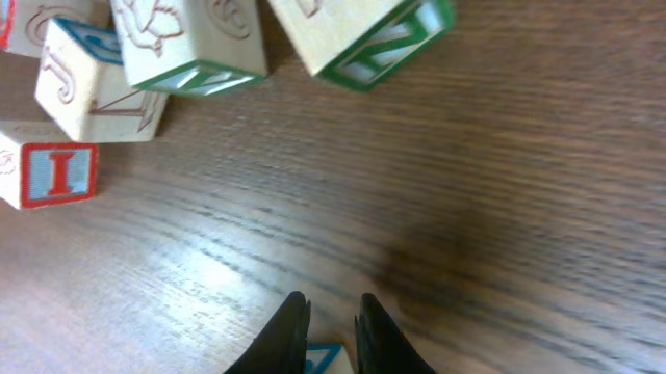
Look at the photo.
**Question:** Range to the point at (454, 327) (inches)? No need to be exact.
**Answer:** Looks like 4 in.

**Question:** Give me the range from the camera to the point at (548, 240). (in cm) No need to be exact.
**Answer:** I'd say 8 cm.

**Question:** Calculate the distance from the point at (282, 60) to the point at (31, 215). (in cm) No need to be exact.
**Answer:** ~19 cm

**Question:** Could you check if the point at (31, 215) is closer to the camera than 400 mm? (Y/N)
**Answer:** Y

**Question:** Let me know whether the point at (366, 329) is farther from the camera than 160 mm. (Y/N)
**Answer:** N

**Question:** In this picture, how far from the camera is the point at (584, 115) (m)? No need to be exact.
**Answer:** Looks like 0.08 m.

